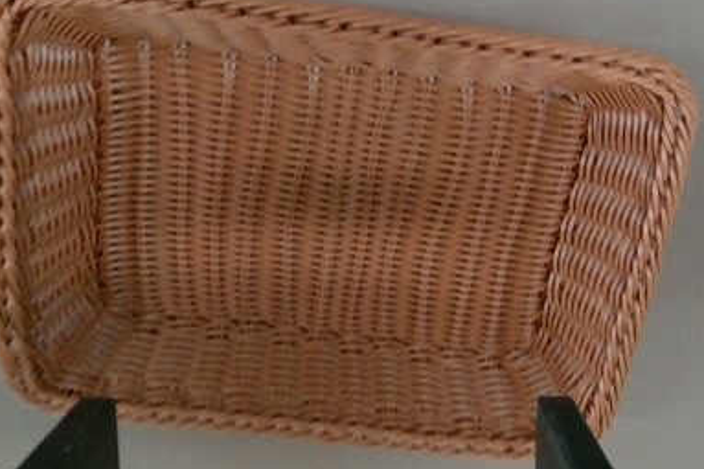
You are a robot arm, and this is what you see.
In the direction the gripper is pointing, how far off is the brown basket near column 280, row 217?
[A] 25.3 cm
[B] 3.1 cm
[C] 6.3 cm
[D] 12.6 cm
[A] 25.3 cm
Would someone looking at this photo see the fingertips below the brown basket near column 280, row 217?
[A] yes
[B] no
[A] yes
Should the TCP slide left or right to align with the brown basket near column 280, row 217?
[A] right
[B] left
[B] left
